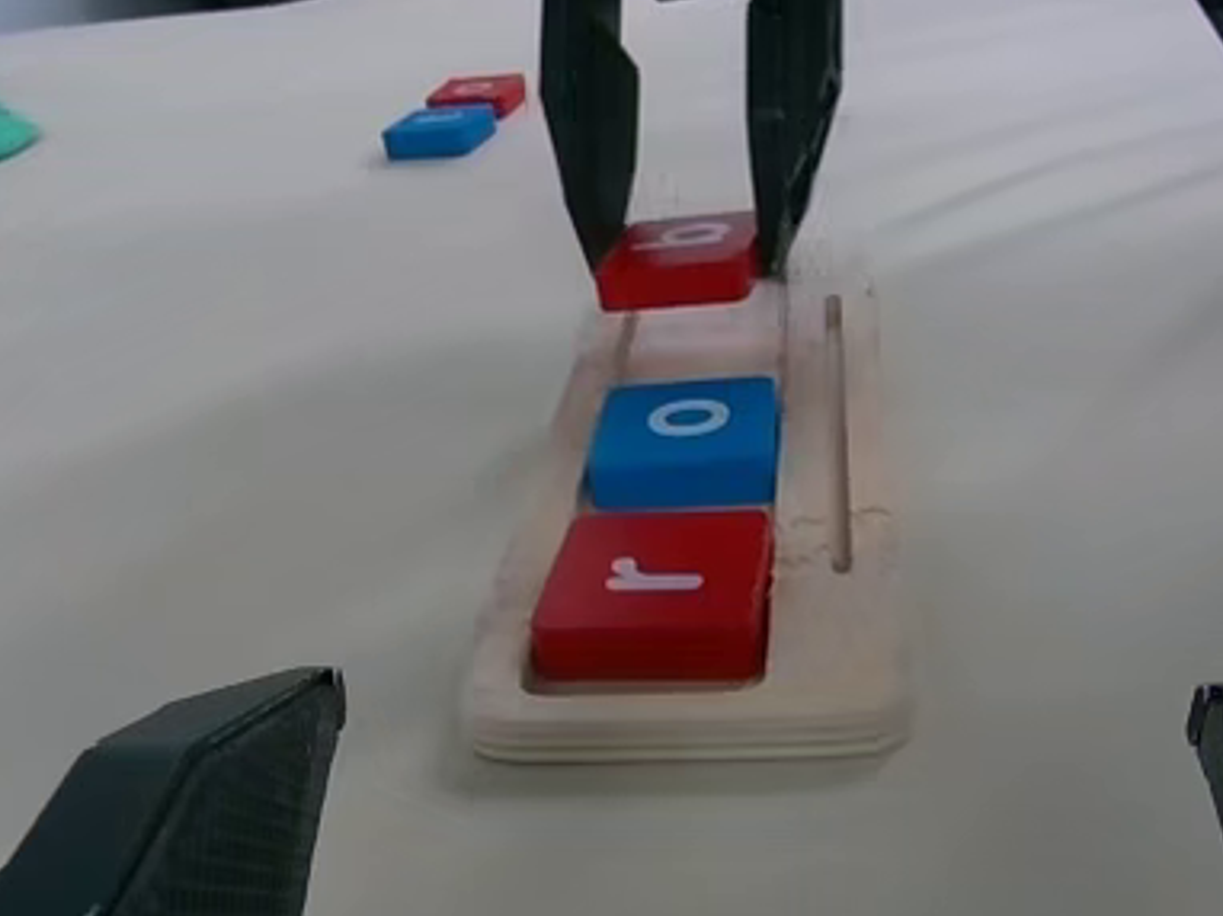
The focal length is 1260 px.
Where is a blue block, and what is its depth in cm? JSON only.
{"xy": [673, 443], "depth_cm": 21.0}
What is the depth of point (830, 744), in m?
0.16
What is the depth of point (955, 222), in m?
0.30
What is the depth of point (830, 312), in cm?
24.9
